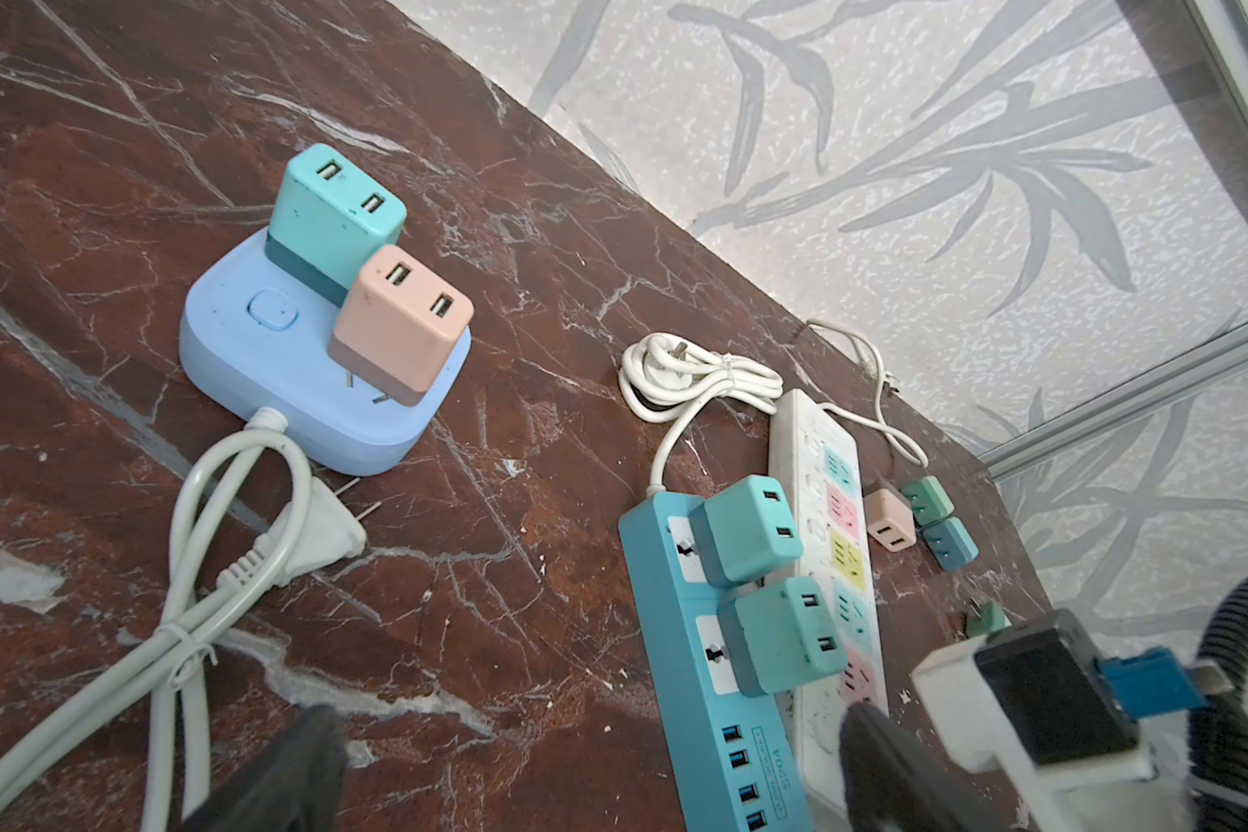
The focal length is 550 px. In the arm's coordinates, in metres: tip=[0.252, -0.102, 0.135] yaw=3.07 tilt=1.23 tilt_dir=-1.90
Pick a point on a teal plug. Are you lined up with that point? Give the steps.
Teal plug: pixel (775, 622)
Going straight down, the gripper lands at: (350, 818)
Error right in the picture ~ 0.153 m
Error up in the picture ~ 0.071 m
Picture right, in the arm's axes = (cos(yaw), sin(yaw)) = (cos(3.07), sin(3.07)) = (-0.997, 0.072)
Picture up, in the arm's axes = (-sin(yaw), cos(yaw)) = (-0.072, -0.997)
Move = error right * picture right + error up * picture up = 0.153 * (-0.997, 0.072) + 0.071 * (-0.072, -0.997) = (-0.158, -0.060) m
Target = tip + move = (0.252, -0.102) + (-0.158, -0.060) = (0.094, -0.162) m
Length of the move = sqrt((-0.158)**2 + (-0.060)**2) = 0.169 m
Lined up (within 0.02 m)? 0.169 >= 0.02, so no
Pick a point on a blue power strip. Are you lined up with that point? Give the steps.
Blue power strip: pixel (737, 778)
Going straight down, the gripper lands at: (350, 818)
Error right in the picture ~ 0.151 m
Error up in the picture ~ 0.018 m
Picture right, in the arm's axes = (cos(yaw), sin(yaw)) = (cos(3.07), sin(3.07)) = (-0.997, 0.072)
Picture up, in the arm's axes = (-sin(yaw), cos(yaw)) = (-0.072, -0.997)
Move = error right * picture right + error up * picture up = 0.151 * (-0.997, 0.072) + 0.018 * (-0.072, -0.997) = (-0.152, -0.007) m
Target = tip + move = (0.252, -0.102) + (-0.152, -0.007) = (0.100, -0.109) m
Length of the move = sqrt((-0.152)**2 + (-0.007)**2) = 0.152 m
Lined up (within 0.02 m)? 0.152 >= 0.02, so no
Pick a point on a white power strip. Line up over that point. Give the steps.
White power strip: pixel (813, 454)
Going straight down, the gripper lands at: (350, 818)
Error right in the picture ~ 0.286 m
Error up in the picture ~ 0.232 m
Picture right, in the arm's axes = (cos(yaw), sin(yaw)) = (cos(3.07), sin(3.07)) = (-0.997, 0.072)
Picture up, in the arm's axes = (-sin(yaw), cos(yaw)) = (-0.072, -0.997)
Move = error right * picture right + error up * picture up = 0.286 * (-0.997, 0.072) + 0.232 * (-0.072, -0.997) = (-0.302, -0.211) m
Target = tip + move = (0.252, -0.102) + (-0.302, -0.211) = (-0.050, -0.313) m
Length of the move = sqrt((-0.302)**2 + (-0.211)**2) = 0.368 m
Lined up already (within 0.02 m)? 0.368 >= 0.02, so no
